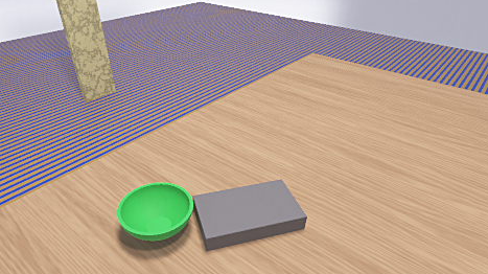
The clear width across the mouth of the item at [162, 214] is 10 cm.
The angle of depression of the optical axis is 32 degrees.
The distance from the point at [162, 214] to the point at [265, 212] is 16 cm.
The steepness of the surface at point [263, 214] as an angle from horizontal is 0 degrees.
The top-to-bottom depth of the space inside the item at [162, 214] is 4 cm.
